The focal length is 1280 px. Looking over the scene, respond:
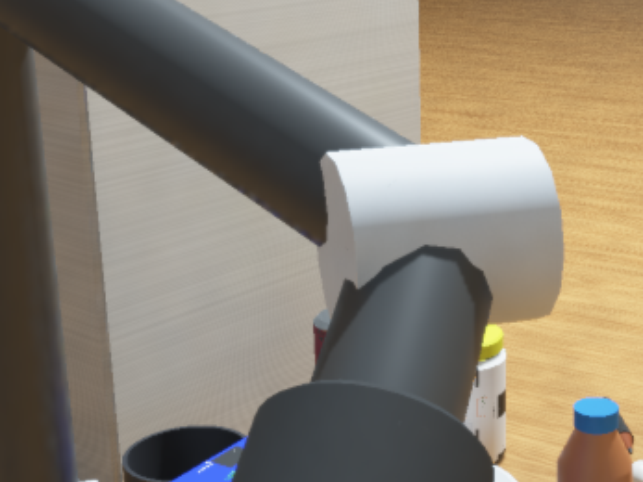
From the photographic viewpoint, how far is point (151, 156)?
98.2cm

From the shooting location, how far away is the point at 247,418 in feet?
3.627

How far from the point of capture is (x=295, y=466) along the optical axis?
11.72 inches

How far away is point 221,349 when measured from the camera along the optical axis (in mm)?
1070

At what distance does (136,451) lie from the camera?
0.920m

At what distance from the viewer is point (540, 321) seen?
136.0 cm

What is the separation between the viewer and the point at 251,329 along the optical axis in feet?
3.573
